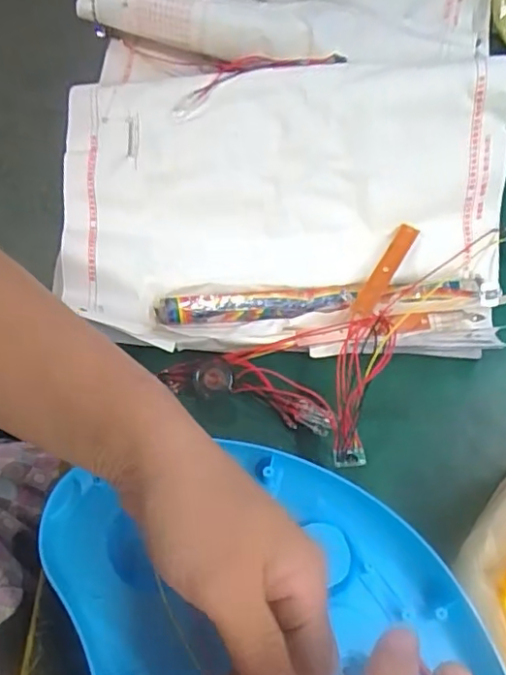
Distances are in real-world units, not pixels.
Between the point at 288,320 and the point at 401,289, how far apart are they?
2.99 inches

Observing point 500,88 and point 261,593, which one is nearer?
point 261,593

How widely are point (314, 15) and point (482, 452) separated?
331 millimetres

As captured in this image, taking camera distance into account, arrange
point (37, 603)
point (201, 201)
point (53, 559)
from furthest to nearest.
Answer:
point (201, 201) → point (37, 603) → point (53, 559)

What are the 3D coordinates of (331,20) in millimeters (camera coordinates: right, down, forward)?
(54, -220, 455)

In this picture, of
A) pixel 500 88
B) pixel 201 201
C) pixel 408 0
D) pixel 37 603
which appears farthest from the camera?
pixel 408 0

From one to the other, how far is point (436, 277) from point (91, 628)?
0.294m

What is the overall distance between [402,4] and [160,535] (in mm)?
426

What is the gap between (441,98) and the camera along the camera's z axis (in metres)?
0.374

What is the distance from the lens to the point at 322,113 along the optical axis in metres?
0.393

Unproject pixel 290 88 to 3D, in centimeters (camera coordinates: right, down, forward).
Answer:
(2.3, -15.4, 39.8)

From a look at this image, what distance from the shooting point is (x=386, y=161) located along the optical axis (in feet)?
1.278

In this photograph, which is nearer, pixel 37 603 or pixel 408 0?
pixel 37 603

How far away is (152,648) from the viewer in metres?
0.276

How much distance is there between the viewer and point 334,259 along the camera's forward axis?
0.393 metres

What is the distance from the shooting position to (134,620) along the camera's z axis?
0.924 feet

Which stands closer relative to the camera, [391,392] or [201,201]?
[391,392]

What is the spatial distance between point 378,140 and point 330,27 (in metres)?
0.115

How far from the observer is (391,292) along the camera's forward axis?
0.377 meters

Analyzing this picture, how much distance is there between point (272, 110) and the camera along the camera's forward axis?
398 millimetres

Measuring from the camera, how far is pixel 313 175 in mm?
400

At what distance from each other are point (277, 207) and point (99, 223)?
12.1 centimetres

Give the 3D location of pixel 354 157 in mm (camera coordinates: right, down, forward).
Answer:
(63, -111, 393)
